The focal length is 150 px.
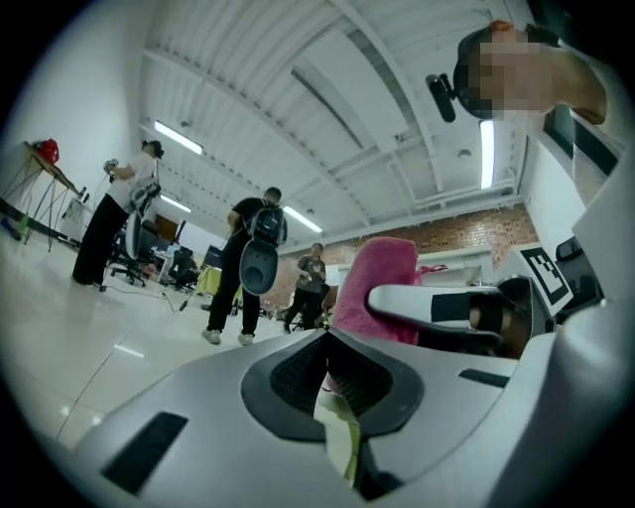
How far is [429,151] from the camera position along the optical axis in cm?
170.6

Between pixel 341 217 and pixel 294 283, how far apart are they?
2.53 meters

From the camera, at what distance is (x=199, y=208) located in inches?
180.10

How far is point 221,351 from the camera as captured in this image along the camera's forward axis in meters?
0.85

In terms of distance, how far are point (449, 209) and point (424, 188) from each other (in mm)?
710

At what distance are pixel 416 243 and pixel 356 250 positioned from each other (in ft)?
4.62

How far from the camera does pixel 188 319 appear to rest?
4.074ft

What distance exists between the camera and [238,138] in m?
2.12

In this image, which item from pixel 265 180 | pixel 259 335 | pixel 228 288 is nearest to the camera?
pixel 228 288

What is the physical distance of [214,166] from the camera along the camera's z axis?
260.2 centimetres

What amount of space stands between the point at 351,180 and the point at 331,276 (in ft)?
6.82

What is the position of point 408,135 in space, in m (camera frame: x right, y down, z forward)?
(1.250, -1.762, 1.691)

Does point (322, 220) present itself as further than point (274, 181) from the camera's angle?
Yes

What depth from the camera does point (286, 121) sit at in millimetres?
1849

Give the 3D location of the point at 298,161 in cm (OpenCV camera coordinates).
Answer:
(-46.6, -175.9, 253.2)

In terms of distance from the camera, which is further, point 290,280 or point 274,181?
point 290,280

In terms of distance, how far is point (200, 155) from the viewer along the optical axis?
7.730ft
